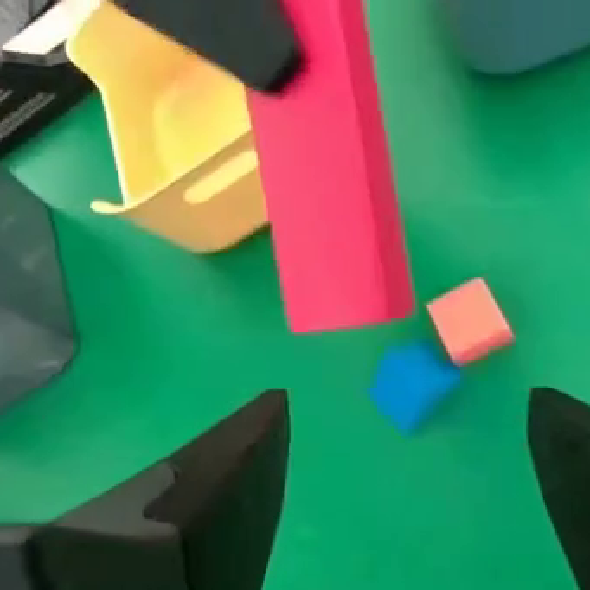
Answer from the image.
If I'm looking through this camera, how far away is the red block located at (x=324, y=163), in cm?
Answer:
It's roughly 11.2 cm from the lens.
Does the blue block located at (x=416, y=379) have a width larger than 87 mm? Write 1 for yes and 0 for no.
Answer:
0
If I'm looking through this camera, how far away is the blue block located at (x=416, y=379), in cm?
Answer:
It's 25.9 cm away.
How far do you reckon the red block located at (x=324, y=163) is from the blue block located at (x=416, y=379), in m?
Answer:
The distance is about 0.163 m.
